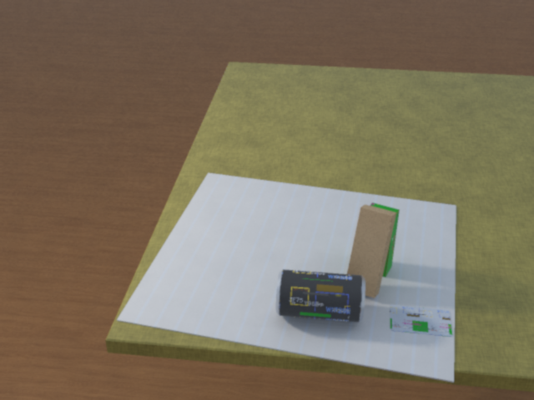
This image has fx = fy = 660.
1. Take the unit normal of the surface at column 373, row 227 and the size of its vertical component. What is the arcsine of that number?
Roughly 20 degrees.
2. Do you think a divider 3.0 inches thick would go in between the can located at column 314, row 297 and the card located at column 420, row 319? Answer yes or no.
No.
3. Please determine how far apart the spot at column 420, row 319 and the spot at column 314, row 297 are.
Roughly 6.5 inches.
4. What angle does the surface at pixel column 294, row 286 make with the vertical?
Roughly 59 degrees.
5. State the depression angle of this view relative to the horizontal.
Roughly 33 degrees.
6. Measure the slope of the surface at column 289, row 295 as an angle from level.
Roughly 54 degrees.
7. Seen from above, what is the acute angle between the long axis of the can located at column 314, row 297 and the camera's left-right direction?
Roughly 7 degrees.
